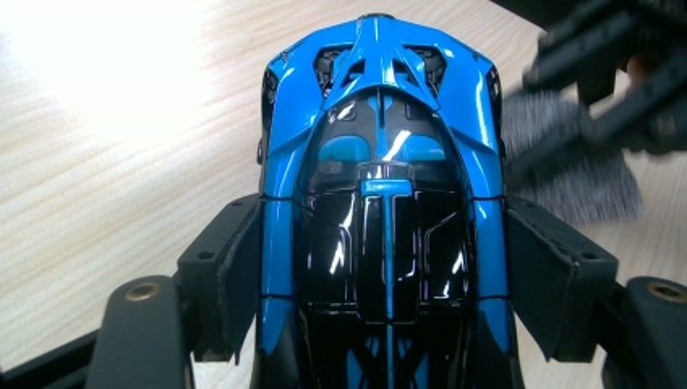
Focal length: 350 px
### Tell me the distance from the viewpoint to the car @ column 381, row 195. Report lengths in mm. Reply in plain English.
About 78 millimeters from the camera.

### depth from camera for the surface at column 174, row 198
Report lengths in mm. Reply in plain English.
About 192 millimeters.

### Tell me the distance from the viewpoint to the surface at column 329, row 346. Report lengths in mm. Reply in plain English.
I'd estimate 76 millimeters.

